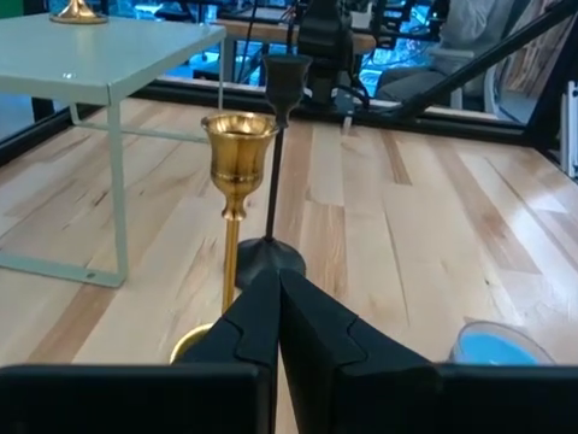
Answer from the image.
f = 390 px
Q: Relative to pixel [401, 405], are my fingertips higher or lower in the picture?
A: higher
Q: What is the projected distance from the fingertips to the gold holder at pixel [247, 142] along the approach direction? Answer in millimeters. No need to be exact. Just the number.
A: 61
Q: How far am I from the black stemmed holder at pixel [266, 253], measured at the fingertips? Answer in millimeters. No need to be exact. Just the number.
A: 223
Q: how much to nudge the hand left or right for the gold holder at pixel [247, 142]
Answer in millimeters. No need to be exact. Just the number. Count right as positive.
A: -9
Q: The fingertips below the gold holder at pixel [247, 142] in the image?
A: yes
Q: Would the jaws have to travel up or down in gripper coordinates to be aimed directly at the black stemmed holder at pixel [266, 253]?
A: down
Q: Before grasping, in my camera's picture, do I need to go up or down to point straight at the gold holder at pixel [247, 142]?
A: up
